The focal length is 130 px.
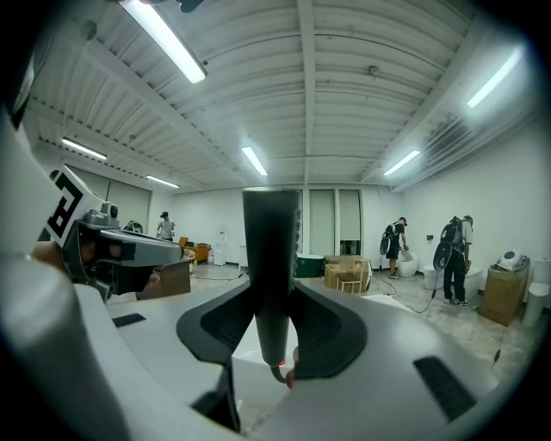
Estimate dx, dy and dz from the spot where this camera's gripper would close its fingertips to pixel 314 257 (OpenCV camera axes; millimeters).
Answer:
(1076, 973, 3303)

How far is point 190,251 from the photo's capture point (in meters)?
3.455

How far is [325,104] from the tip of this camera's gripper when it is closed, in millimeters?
2223

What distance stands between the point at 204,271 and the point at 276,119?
13.042 ft

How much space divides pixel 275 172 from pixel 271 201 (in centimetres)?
396.5

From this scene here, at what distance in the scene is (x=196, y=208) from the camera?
4807mm

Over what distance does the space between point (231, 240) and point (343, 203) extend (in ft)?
12.912

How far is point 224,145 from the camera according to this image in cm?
242.4

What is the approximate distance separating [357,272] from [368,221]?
2.150 m

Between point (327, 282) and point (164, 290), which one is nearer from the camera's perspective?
point (164, 290)

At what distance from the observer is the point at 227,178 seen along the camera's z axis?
4.250 metres

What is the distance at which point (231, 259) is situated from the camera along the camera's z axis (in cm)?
428.4

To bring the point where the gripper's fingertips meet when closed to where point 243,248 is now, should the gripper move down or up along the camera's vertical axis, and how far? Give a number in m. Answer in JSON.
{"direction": "down", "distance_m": 0.802}

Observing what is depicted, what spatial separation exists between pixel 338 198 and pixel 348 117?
2.610 meters

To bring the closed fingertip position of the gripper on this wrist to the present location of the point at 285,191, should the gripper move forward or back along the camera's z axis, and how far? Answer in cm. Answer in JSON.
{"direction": "back", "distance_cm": 3.6}

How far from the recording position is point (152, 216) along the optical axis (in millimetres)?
4252

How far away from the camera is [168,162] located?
2.797 m

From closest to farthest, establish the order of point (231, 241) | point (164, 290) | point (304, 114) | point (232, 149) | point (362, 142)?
point (164, 290) → point (304, 114) → point (362, 142) → point (232, 149) → point (231, 241)

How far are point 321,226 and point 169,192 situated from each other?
21.365 feet

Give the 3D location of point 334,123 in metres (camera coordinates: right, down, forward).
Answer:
(0.965, -1.565, 1.752)

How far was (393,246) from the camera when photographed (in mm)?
2653

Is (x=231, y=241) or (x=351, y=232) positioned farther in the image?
(x=231, y=241)

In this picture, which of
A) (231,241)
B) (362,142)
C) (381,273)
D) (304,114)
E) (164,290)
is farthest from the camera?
(231,241)

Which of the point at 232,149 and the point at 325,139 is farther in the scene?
the point at 232,149

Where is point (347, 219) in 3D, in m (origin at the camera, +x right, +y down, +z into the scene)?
(2.260, -0.007, 3.809)

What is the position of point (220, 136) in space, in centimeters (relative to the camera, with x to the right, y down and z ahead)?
(-102.3, -155.8, 211.9)

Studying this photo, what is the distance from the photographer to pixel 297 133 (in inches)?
82.53
